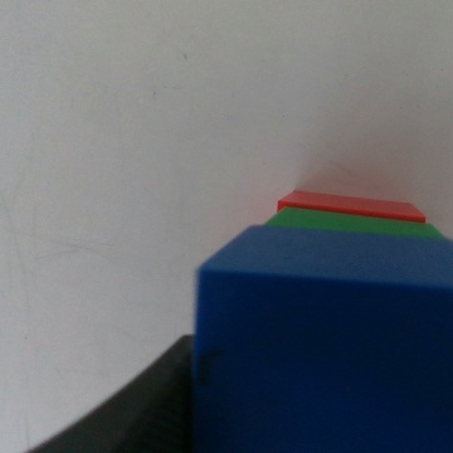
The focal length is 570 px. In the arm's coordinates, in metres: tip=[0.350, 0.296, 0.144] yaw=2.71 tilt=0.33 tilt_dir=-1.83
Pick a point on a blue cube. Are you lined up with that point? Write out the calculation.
Blue cube: pixel (349, 340)
Going straight down, the gripper lands at: (337, 382)
Error right in the image ≈ 0.002 m
Error up in the image ≈ 0.014 m
Image right, in the arm's axes = (cos(yaw), sin(yaw)) = (cos(2.71), sin(2.71)) = (-0.908, 0.418)
Image up, in the arm's axes = (-sin(yaw), cos(yaw)) = (-0.418, -0.908)
Move = error right · image right + error up · image up = 0.002 · (-0.908, 0.418) + 0.014 · (-0.418, -0.908) = (-0.008, -0.012) m
New position = tip + move = (0.350, 0.296) + (-0.008, -0.012) = (0.342, 0.284) m
Distance to move = √((-0.008)² + (-0.012)²) = 0.014 m
Lined up (within 0.02 m)? 0.014 < 0.02, so yes
